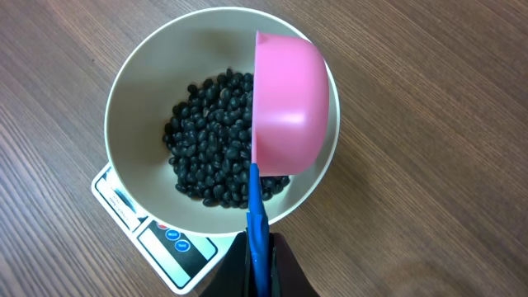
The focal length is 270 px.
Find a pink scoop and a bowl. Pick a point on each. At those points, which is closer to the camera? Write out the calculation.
Pink scoop: at (288, 107), depth ≈ 12.4 cm
Bowl: at (131, 98), depth ≈ 21.1 cm
Comparison: 12.4 < 21.1
Answer: pink scoop
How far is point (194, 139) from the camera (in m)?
0.229
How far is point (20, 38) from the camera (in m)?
0.342
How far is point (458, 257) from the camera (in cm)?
24.6
